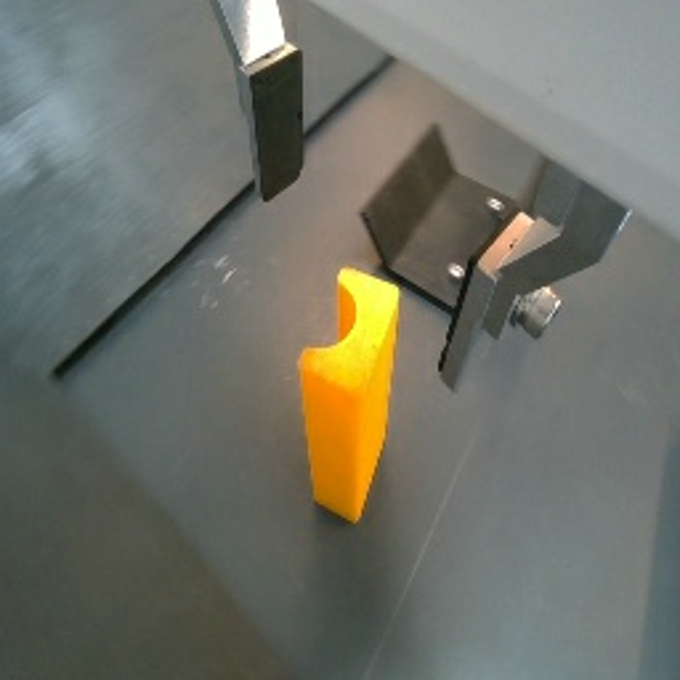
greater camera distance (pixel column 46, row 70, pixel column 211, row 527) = pixel column 46, row 70
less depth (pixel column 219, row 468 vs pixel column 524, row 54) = pixel column 524, row 54
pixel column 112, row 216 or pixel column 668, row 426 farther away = pixel column 112, row 216
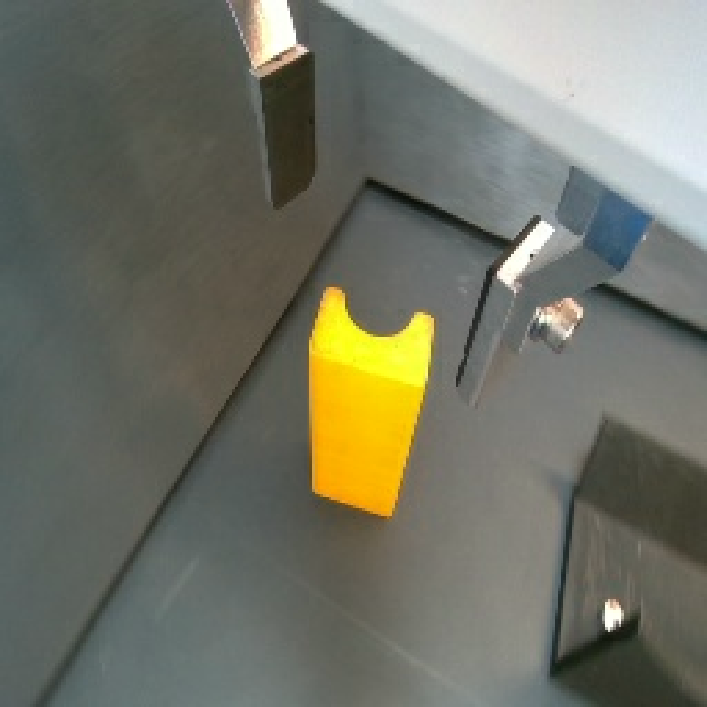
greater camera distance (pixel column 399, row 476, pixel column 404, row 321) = pixel column 404, row 321
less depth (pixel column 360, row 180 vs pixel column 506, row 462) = pixel column 506, row 462
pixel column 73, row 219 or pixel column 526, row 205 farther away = pixel column 526, row 205
